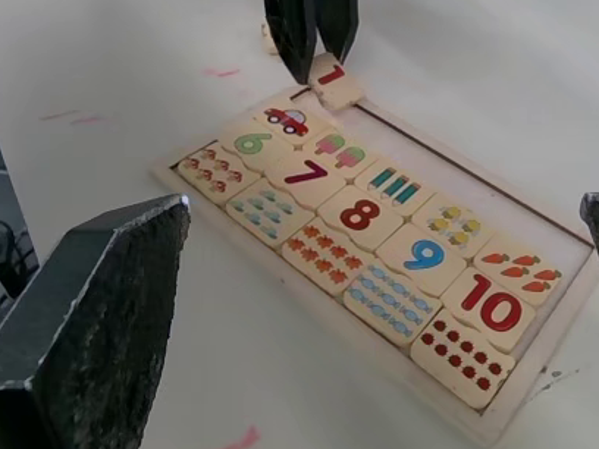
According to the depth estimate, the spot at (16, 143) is 30.4 cm from the camera.
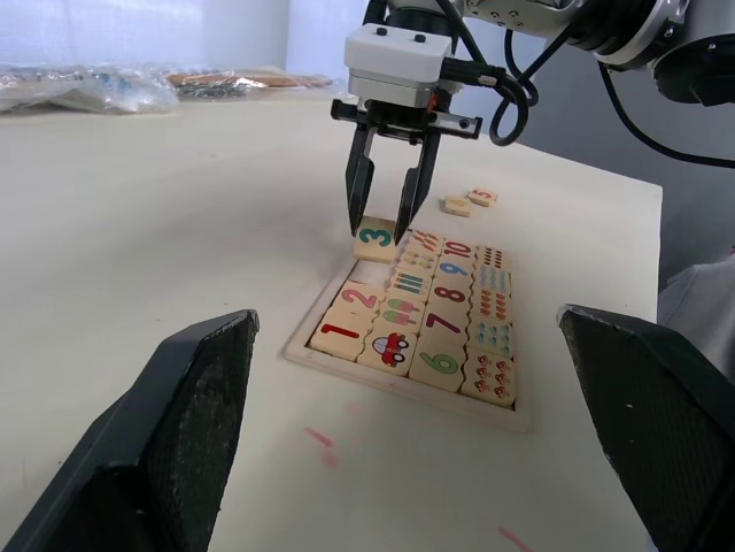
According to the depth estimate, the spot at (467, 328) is 27.5 cm from the camera.
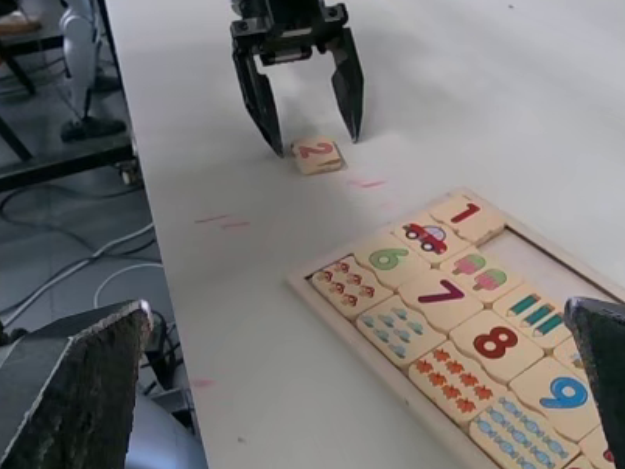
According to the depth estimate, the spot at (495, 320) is 28.3 cm from the camera.
